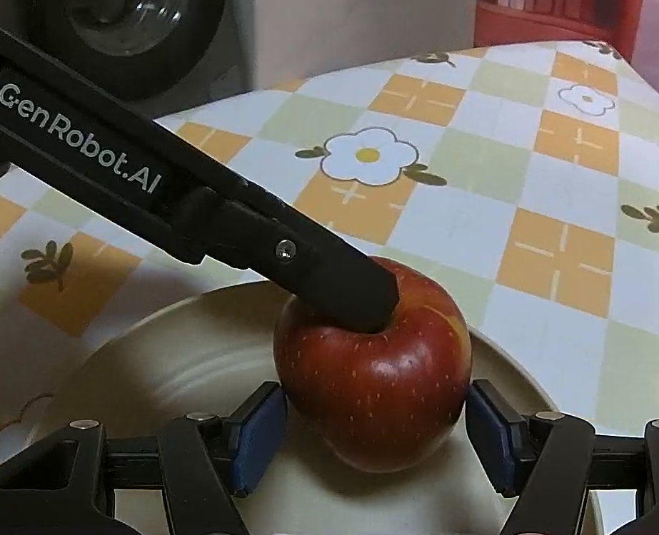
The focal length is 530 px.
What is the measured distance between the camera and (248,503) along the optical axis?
0.568ft

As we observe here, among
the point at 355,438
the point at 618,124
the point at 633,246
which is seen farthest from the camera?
the point at 618,124

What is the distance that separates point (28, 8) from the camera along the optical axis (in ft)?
2.26

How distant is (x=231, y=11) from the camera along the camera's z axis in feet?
3.76

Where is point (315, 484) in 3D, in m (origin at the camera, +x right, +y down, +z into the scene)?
(-0.006, 0.076, 0.176)

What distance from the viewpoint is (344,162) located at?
0.989 feet

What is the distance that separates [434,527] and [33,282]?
233 millimetres

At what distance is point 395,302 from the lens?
0.429 ft

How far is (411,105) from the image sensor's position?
0.34 meters

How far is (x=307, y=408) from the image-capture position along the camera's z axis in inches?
5.41

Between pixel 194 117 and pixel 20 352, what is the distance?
0.20m

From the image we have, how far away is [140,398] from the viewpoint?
0.640ft

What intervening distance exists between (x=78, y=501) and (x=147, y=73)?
3.380 feet

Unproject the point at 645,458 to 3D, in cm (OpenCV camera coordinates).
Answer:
(5.7, 3.5, 8.0)

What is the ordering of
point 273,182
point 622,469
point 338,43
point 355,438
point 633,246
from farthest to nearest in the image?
1. point 338,43
2. point 273,182
3. point 633,246
4. point 355,438
5. point 622,469

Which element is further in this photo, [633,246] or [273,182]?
[273,182]

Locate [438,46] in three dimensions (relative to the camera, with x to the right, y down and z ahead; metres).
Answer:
(0.215, -0.452, 1.009)

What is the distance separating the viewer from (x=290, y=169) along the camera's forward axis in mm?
302

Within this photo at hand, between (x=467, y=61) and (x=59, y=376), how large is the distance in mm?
352

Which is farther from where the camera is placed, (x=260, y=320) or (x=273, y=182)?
(x=273, y=182)

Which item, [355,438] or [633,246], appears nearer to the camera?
[355,438]

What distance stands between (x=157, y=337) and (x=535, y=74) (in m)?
0.33
